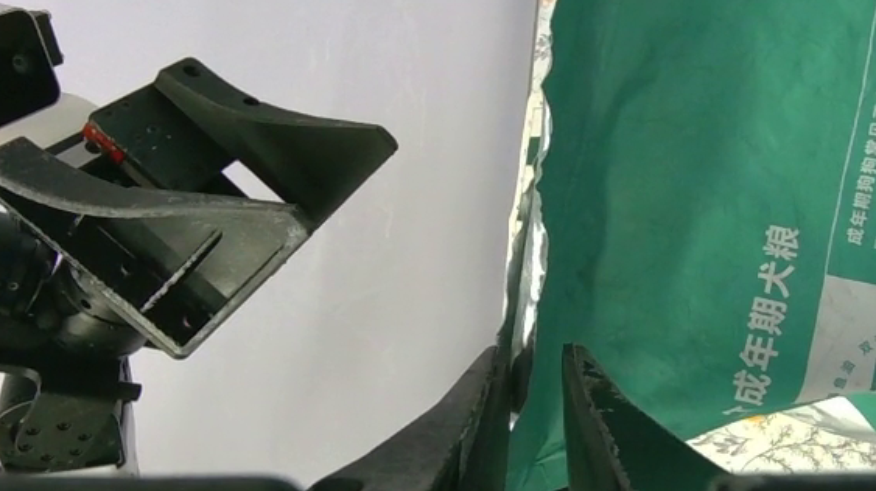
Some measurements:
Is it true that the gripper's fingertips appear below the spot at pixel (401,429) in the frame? No.
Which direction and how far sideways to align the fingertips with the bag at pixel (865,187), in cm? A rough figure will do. About 7 cm right.
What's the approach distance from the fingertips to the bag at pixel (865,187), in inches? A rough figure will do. 1 in ahead.
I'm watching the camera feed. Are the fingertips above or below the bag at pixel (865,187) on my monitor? The fingertips appear below the bag at pixel (865,187) in the image.
